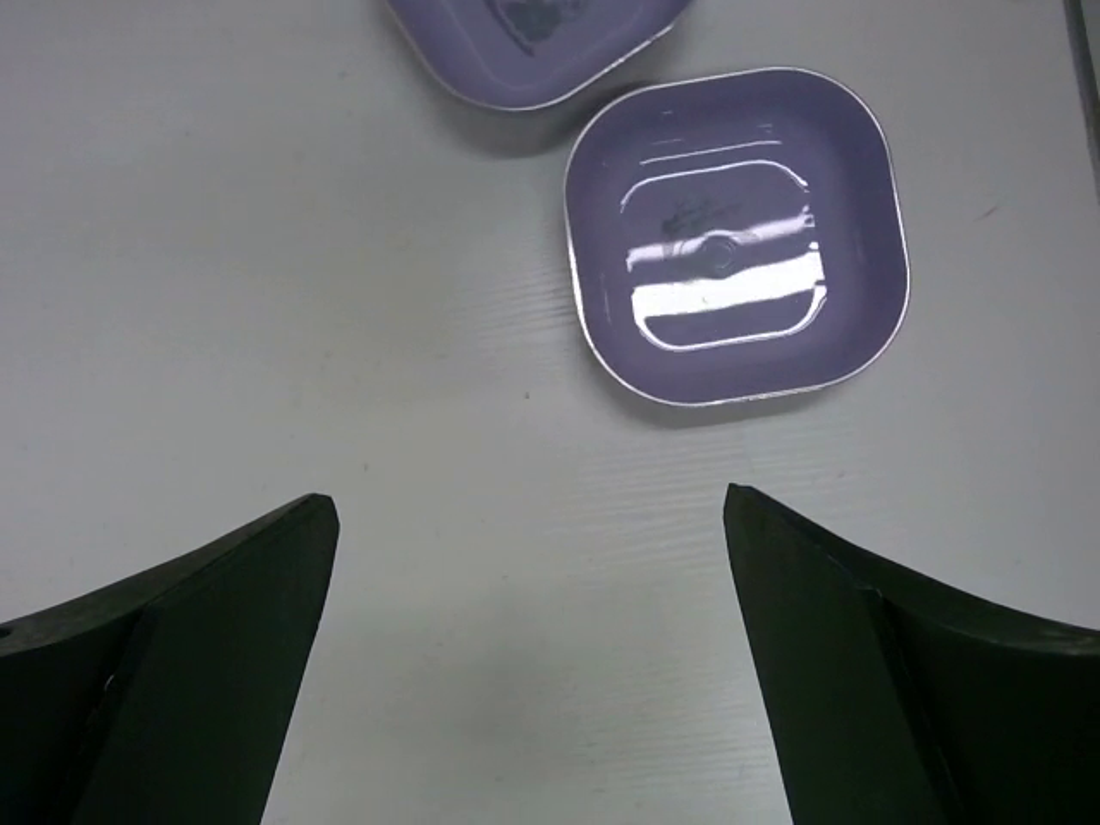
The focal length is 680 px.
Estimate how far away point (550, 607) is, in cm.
32.5
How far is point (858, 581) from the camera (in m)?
0.090
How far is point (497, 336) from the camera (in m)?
0.332
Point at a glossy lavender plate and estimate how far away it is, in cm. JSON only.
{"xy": [739, 258], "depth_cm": 32.4}
